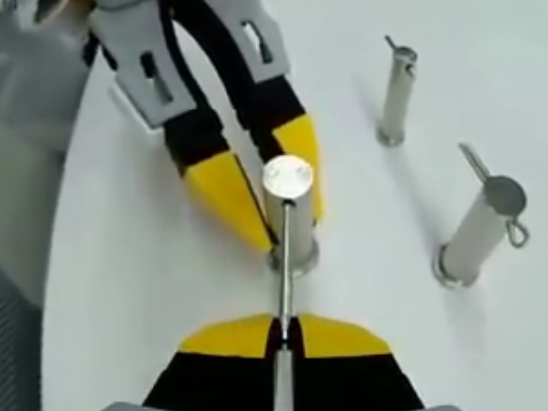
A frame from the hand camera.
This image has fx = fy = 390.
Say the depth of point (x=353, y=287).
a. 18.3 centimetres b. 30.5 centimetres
a

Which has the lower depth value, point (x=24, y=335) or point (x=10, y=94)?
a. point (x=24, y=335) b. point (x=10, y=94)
a

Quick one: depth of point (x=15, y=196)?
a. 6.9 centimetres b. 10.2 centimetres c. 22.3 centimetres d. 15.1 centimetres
c

